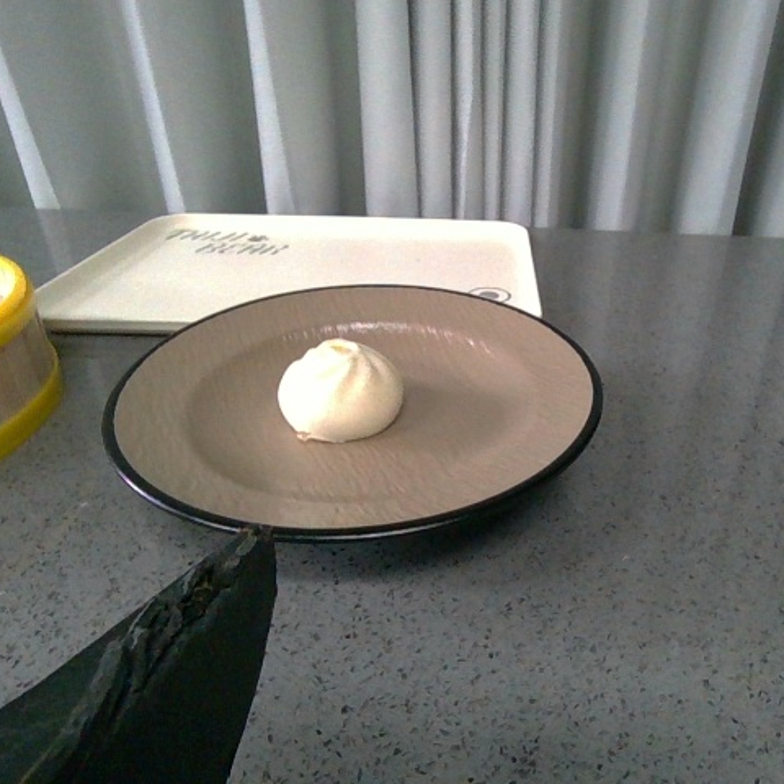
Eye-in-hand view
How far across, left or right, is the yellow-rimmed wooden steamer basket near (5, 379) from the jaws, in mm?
243 left
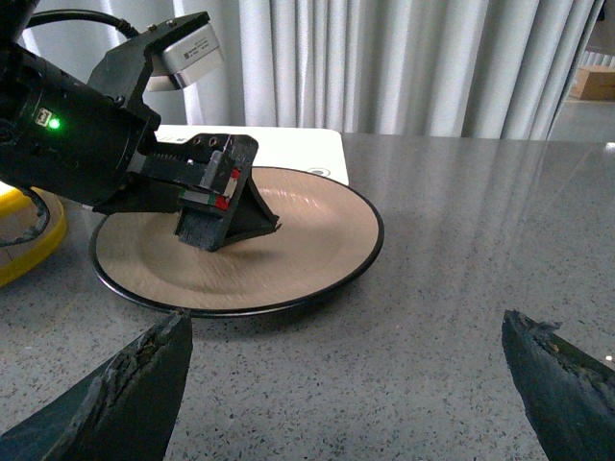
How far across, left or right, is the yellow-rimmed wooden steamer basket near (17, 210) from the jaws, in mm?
241 left
